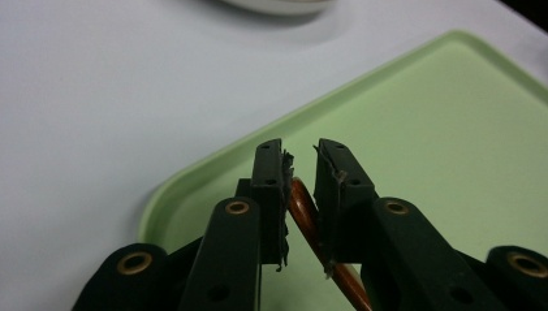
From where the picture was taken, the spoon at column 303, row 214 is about 9 cm away.
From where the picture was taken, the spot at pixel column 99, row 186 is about 12 cm away.
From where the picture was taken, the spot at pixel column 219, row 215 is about 7 cm away.
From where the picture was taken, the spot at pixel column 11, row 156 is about 12 cm away.
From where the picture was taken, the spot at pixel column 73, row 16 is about 17 cm away.
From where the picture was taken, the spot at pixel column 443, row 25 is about 33 cm away.
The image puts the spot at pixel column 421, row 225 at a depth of 6 cm.
